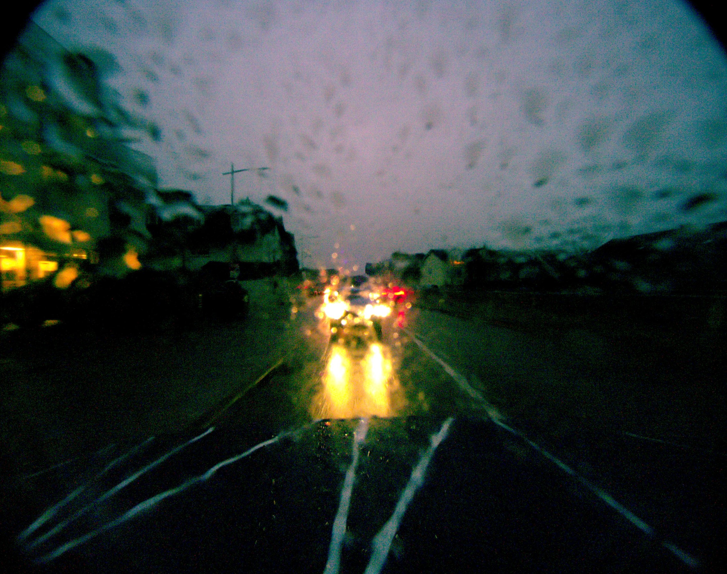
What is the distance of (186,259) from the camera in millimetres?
23997

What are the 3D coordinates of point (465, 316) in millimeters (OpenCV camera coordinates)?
(4820, 1278, 12245)

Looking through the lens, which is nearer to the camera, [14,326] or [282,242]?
[14,326]

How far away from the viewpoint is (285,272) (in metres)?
22.0

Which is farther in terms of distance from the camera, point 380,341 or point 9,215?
point 9,215

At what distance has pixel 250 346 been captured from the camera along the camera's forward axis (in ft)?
23.5

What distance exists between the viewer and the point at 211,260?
2432cm

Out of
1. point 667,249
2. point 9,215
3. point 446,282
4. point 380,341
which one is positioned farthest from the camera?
point 446,282

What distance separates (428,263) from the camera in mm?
58895

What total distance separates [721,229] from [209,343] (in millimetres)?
45961

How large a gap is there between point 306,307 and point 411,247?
58798 millimetres

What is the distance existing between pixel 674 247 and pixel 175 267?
52.0 metres

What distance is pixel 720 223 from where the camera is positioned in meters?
27.5

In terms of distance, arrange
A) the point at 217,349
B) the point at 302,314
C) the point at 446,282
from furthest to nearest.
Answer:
the point at 446,282 > the point at 302,314 > the point at 217,349

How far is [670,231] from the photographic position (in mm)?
31380

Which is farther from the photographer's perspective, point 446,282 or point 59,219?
point 446,282

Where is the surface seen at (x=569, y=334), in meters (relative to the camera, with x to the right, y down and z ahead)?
(5.79, 1.25, 7.22)

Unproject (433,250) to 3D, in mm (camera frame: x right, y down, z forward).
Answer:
(15015, -8549, 56179)

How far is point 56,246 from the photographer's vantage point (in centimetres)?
977

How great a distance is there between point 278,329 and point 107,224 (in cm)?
977

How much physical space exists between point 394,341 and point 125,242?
14.7m

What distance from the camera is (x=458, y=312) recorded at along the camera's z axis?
13688 mm

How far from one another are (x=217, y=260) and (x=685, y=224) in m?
54.1
